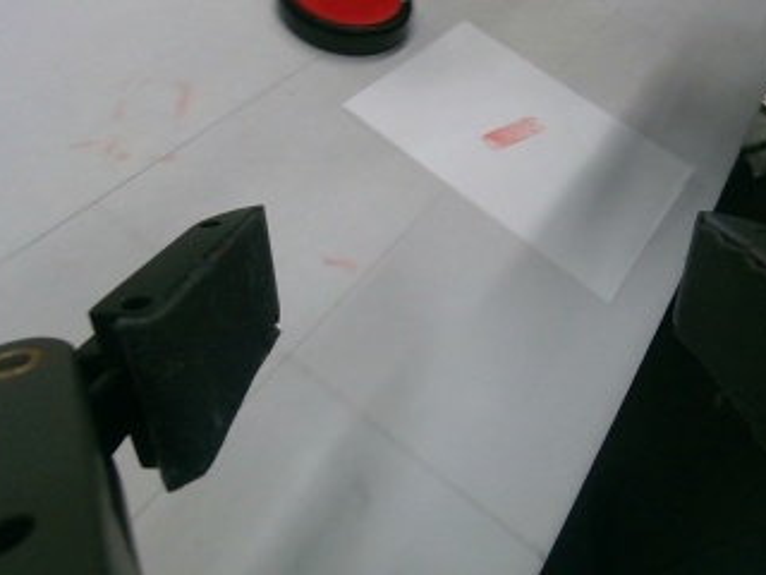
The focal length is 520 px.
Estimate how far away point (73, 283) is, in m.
0.17
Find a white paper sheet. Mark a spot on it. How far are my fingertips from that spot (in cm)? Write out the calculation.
Where the fingertips would meet: at (465, 265), depth ≈ 10.8 cm
White paper sheet: at (549, 164), depth ≈ 25.1 cm
Ahead = object depth - fingertip depth = 25.1 - 10.8 = 14.3 cm
Right of the fingertips ≈ 4.7 cm
Down from the fingertips ≈ -5.5 cm
Straight-line distance = √(ahead² + right² + down²) = √(14.3² + 4.7² + (-5.5)²) = 16.0 cm
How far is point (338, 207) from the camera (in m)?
0.21
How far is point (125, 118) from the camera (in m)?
0.21
